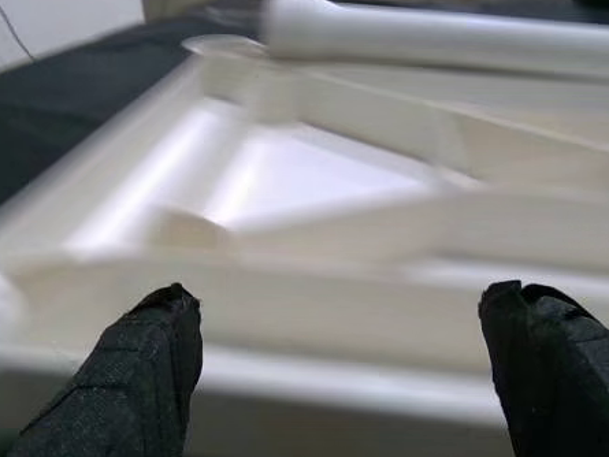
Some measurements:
Q1. How far does the camera sit from the spot at pixel [522, 130]?
A: 0.28 meters
B: 0.52 meters
A1. A: 0.28 meters

Q2. Depth estimate for the spot at pixel [47, 427], please.
A: 0.06 meters
B: 0.04 meters
C: 0.11 meters
A2. A: 0.06 meters

Q3. Check which of the spot at pixel [208, 78] and the spot at pixel [56, 448] is farther from the camera.
A: the spot at pixel [208, 78]
B: the spot at pixel [56, 448]
A3. A: the spot at pixel [208, 78]

Q4. Tell me how far into the scene the spot at pixel [589, 400] sits, measured from the camera.
A: 0.04 meters
B: 0.13 meters
C: 0.07 meters
D: 0.02 meters
A4. C: 0.07 meters

Q5. Give me the depth of the spot at pixel [182, 329].
A: 0.09 meters
B: 0.27 meters
C: 0.16 meters
D: 0.05 meters
A5. A: 0.09 meters

